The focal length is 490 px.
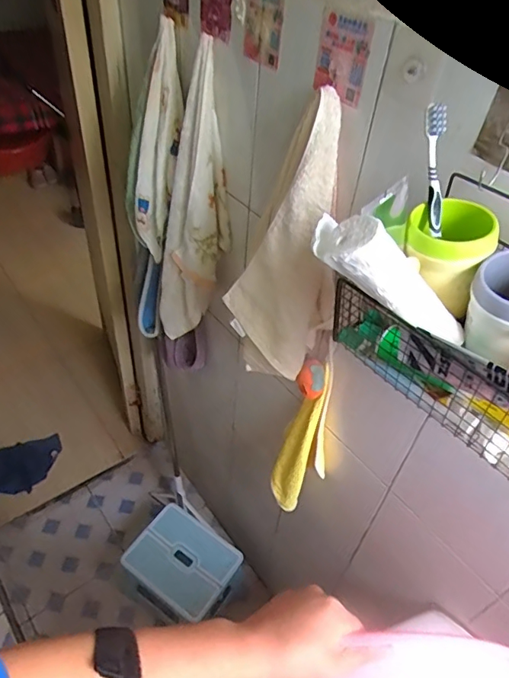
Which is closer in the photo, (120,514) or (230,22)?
(230,22)

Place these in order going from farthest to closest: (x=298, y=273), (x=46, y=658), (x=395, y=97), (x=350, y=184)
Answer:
(x=298, y=273) → (x=350, y=184) → (x=395, y=97) → (x=46, y=658)

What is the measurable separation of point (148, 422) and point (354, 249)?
1.405m

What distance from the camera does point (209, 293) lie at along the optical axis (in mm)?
965

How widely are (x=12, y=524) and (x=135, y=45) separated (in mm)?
1370

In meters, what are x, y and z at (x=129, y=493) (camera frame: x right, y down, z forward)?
(-0.419, 0.516, 1.637)

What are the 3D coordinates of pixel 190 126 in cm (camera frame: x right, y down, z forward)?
(-10.4, -34.3, 78.9)

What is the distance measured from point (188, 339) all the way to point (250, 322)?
415 millimetres

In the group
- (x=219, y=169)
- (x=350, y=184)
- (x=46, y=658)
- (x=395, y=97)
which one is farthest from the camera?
(x=219, y=169)

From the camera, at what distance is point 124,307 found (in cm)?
142.8

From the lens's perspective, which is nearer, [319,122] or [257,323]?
[319,122]

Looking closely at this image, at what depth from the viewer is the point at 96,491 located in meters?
1.593

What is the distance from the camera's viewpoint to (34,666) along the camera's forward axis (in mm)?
322

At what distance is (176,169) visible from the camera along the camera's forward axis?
834 mm

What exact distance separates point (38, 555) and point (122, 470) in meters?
0.341

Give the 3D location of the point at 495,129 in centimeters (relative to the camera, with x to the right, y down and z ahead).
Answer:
(22.5, -19.5, 45.7)

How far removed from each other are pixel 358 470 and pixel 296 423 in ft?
0.446

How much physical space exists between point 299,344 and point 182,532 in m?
0.839

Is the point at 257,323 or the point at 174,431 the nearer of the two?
the point at 257,323

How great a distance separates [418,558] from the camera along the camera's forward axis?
0.852m

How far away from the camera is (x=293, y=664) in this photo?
0.401 meters

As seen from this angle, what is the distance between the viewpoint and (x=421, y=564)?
0.846 m

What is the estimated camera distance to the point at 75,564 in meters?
1.479
